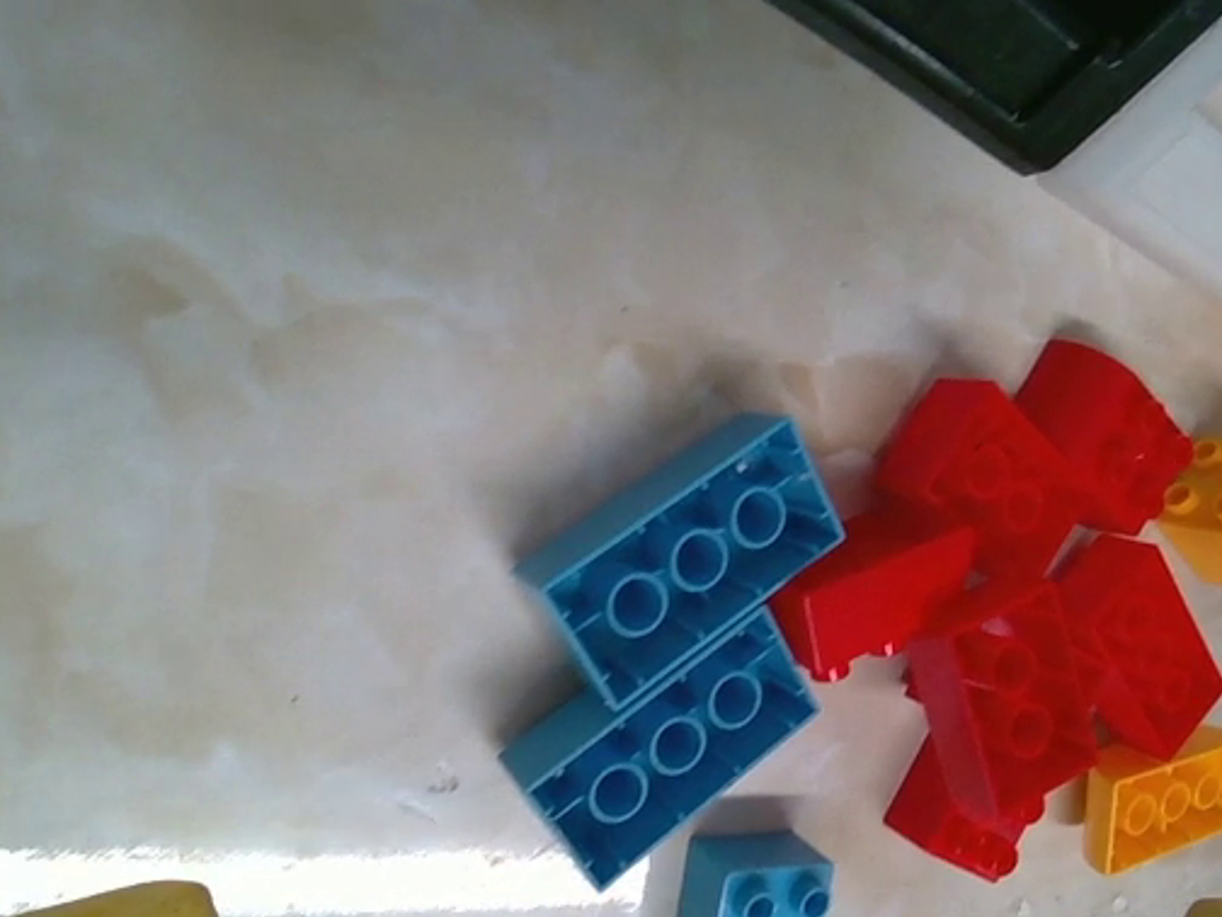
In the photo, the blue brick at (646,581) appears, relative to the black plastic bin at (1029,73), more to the left.
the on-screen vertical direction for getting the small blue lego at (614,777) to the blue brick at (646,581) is up
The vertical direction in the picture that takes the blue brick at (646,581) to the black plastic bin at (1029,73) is up.
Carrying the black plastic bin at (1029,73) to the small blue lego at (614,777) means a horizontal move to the left in the frame.
